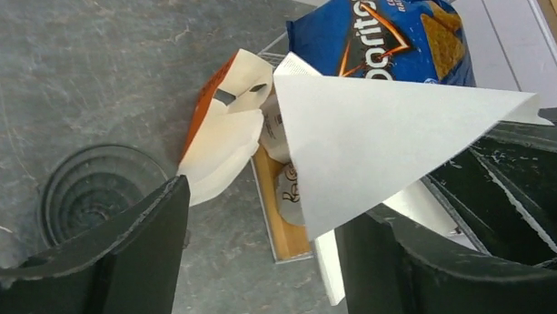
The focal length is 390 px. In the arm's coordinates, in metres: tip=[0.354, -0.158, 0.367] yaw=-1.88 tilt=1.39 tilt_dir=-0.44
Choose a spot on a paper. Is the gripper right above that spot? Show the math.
Paper: at (374, 130)
Spot straight below the gripper: (67, 279)
Offset right in the image ≈ 0.008 m
Offset up in the image ≈ 0.004 m
Image right, in the arm's axes = (cos(yaw), sin(yaw)) = (cos(-1.88), sin(-1.88)) = (-0.304, -0.953)
Image up, in the arm's axes = (-sin(yaw), cos(yaw)) = (0.953, -0.304)
Move = offset right × image right + offset up × image up = 0.008 × (-0.304, -0.953) + 0.004 × (0.953, -0.304) = (0.001, -0.009) m
Target = tip + move = (0.354, -0.158) + (0.001, -0.009) = (0.355, -0.167) m
Length of the move = √(0.001² + (-0.009)²) = 0.009 m
Lined up (within 0.02 m)? 0.009 < 0.02, so yes
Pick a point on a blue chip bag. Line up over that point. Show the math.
Blue chip bag: at (372, 38)
Spot straight below the gripper: (67, 279)
Offset right in the image ≈ 0.209 m
Offset up in the image ≈ 0.235 m
Image right, in the arm's axes = (cos(yaw), sin(yaw)) = (cos(-1.88), sin(-1.88)) = (-0.304, -0.953)
Image up, in the arm's axes = (-sin(yaw), cos(yaw)) = (0.953, -0.304)
Move = offset right × image right + offset up × image up = 0.209 × (-0.304, -0.953) + 0.235 × (0.953, -0.304) = (0.160, -0.271) m
Target = tip + move = (0.354, -0.158) + (0.160, -0.271) = (0.514, -0.429) m
Length of the move = √(0.160² + (-0.271)²) = 0.315 m
Lined up already (within 0.02 m)? 0.315 ≥ 0.02, so no
